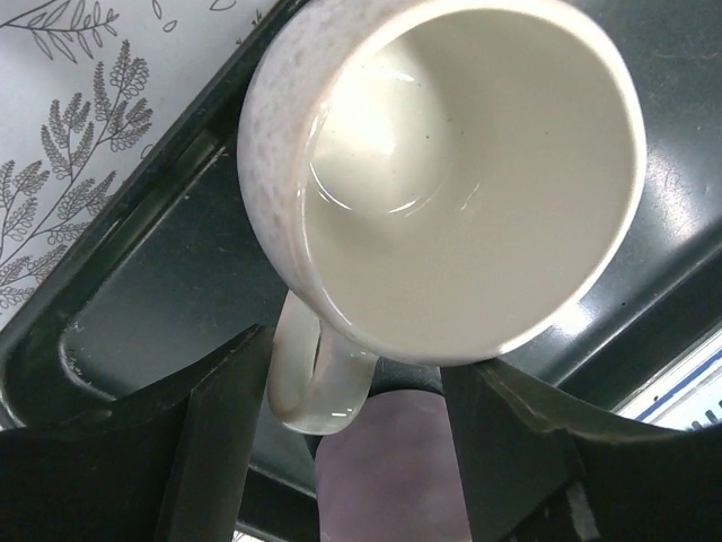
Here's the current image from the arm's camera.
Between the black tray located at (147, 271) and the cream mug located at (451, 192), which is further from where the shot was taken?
black tray

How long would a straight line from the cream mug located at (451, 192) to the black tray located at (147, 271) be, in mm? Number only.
116

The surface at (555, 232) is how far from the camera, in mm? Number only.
114

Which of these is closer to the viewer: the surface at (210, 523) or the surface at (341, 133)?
surface at (210, 523)

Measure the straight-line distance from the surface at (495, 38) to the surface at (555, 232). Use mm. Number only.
49

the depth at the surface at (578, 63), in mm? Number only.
89

